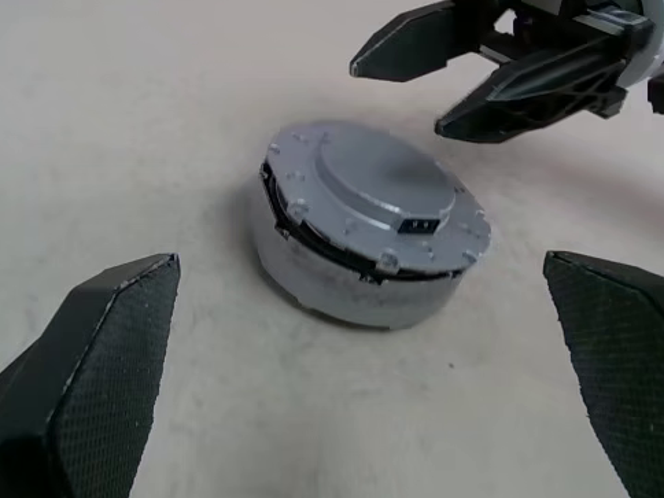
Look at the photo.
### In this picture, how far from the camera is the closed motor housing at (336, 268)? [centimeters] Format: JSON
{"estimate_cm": 19}

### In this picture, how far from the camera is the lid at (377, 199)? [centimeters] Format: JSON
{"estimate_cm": 19}

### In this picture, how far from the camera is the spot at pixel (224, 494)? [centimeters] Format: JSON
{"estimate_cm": 15}

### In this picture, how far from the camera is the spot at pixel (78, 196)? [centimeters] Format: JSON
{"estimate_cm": 22}

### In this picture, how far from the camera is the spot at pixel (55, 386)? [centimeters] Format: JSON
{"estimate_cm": 6}

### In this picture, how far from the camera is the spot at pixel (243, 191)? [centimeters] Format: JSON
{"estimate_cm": 25}

